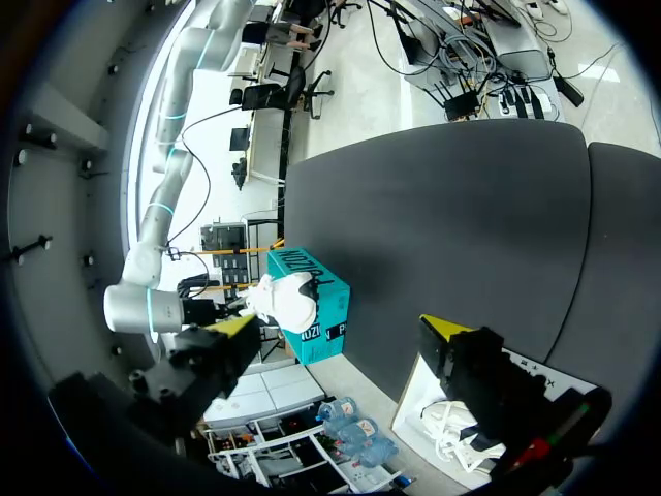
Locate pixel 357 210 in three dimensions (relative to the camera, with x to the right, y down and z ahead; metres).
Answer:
(0.062, -0.091, 0.601)

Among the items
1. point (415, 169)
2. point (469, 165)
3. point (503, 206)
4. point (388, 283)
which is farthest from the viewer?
point (388, 283)

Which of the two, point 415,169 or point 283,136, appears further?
point 283,136

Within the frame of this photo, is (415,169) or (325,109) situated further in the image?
(325,109)

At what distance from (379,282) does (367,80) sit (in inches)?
73.61

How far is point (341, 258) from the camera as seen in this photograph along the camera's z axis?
2.263 feet

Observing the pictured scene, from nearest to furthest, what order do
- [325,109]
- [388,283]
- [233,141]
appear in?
[388,283] → [325,109] → [233,141]

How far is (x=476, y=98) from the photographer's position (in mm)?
708

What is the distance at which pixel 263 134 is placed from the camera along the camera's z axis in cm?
303.8

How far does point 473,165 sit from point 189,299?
0.629 meters

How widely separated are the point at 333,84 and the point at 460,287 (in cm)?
254.8

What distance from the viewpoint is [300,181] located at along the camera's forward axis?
37.80 inches

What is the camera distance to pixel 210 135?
252.5cm

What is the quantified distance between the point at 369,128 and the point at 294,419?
343.5cm

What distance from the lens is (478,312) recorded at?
0.309 metres

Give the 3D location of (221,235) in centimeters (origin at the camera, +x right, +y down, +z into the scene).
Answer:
(-157.0, -10.8, 271.1)

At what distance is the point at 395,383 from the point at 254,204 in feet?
10.434

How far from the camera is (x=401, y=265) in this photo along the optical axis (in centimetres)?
47.3

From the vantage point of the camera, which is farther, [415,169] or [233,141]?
[233,141]

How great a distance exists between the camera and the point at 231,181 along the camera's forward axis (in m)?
2.881

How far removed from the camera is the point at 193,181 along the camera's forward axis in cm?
259.1

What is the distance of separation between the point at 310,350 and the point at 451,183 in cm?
61.4

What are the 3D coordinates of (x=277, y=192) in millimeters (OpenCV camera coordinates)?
(-924, -798, 3314)
